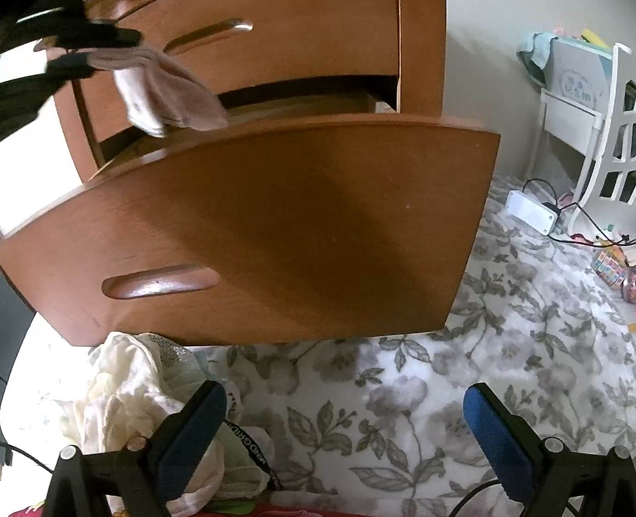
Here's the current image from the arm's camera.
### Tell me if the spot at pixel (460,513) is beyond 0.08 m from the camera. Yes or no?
yes

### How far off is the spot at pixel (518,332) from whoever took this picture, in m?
I'd say 0.298 m.

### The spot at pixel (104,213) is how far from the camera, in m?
It's roughly 0.122 m from the lens.

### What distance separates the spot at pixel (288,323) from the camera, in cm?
It's roughly 18.1 cm from the lens.

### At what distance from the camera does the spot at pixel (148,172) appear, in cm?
That's 11.0 cm.

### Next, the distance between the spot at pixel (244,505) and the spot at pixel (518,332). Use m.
Around 0.369 m.

